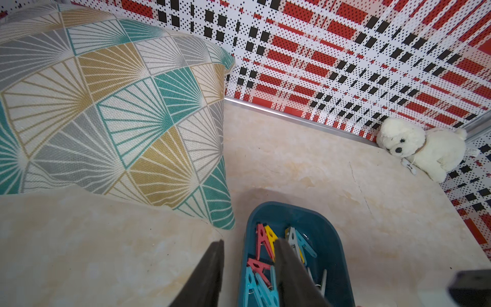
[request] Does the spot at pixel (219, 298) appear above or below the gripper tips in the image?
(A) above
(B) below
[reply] (B)
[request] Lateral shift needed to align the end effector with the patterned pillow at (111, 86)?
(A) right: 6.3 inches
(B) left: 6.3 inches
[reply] (B)
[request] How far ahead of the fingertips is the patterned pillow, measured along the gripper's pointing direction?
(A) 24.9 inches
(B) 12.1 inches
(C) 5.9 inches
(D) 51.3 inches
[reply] (C)
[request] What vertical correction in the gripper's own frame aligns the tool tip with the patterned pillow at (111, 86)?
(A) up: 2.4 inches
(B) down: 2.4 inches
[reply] (A)
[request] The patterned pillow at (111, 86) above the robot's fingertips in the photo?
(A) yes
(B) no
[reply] (A)
